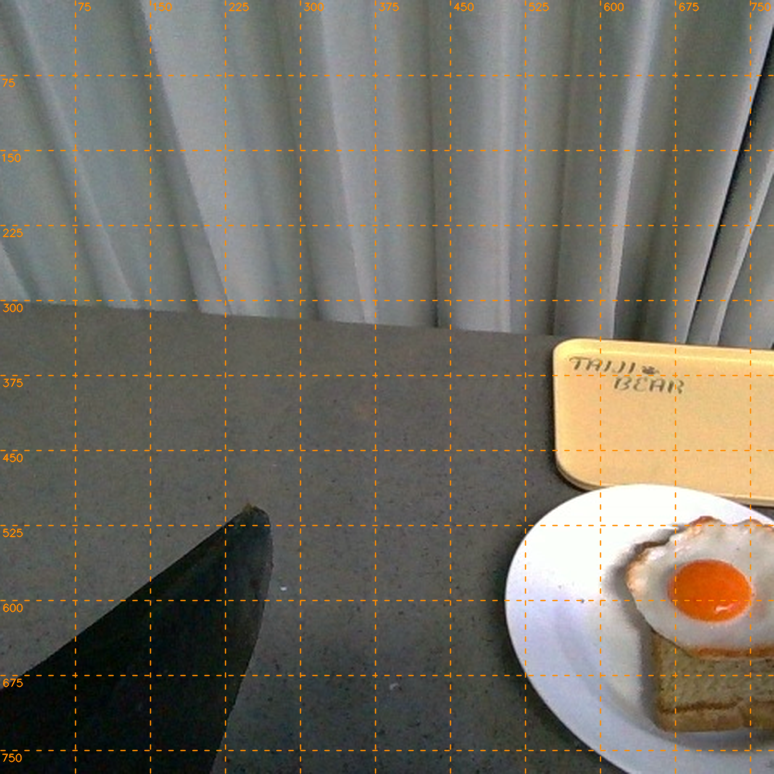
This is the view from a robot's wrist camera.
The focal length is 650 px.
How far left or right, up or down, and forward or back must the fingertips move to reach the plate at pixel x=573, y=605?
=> right: 0.05 meters, then down: 0.23 meters, then forward: 0.19 meters
